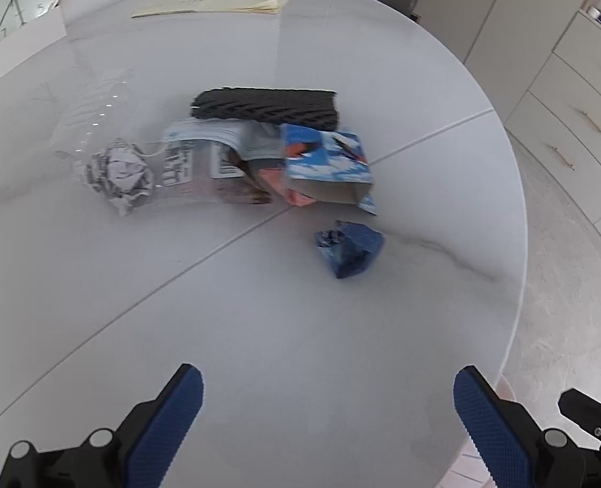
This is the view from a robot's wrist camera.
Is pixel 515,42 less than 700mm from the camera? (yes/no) no
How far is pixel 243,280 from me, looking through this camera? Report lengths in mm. roughly 238mm
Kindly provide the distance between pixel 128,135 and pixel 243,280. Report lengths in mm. roughly 218mm
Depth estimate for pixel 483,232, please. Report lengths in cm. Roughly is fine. roughly 28cm
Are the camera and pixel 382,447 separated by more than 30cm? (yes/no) no
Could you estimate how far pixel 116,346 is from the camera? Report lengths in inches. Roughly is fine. roughly 8in
